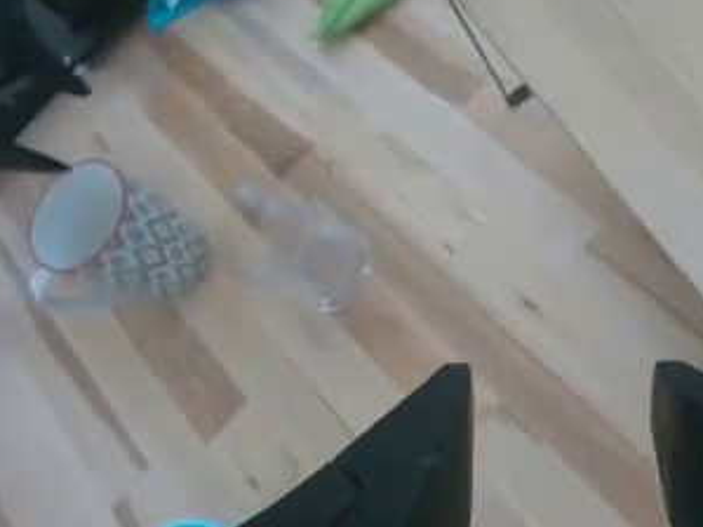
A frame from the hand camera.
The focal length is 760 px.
> What depth would a depth sensor at the camera report for point 424,128? Report lengths in metres.
0.588 m from the camera.
> What's the z-distance of point 15,24 from the camera? Report lengths in metres.
About 0.493 m from the camera.
> How far back from the lens is point 621,330? Report lengths in metres.
It's roughly 0.467 m from the lens.
> Please report the distance between the lens and point 384,151. Report lengths in metres.
The depth is 0.600 m.
